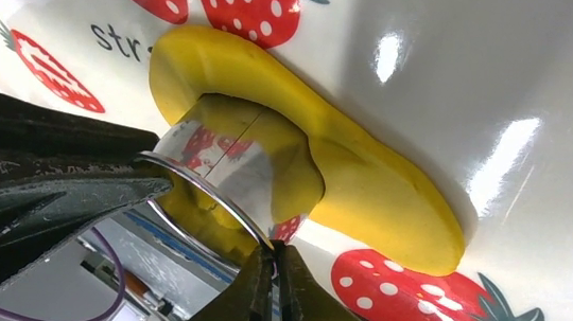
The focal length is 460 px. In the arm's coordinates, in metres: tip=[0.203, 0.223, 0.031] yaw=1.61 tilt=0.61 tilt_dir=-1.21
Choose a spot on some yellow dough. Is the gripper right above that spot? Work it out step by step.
Yellow dough: at (382, 204)
Where the gripper would land: (299, 218)
Error right in the image ≈ 0.023 m
Error up in the image ≈ 0.018 m
Image right, in the arm's axes = (cos(yaw), sin(yaw)) = (cos(1.61), sin(1.61)) = (-0.039, 0.999)
Image up, in the arm's axes = (-sin(yaw), cos(yaw)) = (-0.999, -0.039)
Move = error right × image right + error up × image up = 0.023 × (-0.039, 0.999) + 0.018 × (-0.999, -0.039) = (-0.019, 0.022) m
Target = tip + move = (0.203, 0.223) + (-0.019, 0.022) = (0.184, 0.245) m
Length of the move = √((-0.019)² + 0.022²) = 0.029 m
Lined up (within 0.02 m)? 0.029 ≥ 0.02, so no
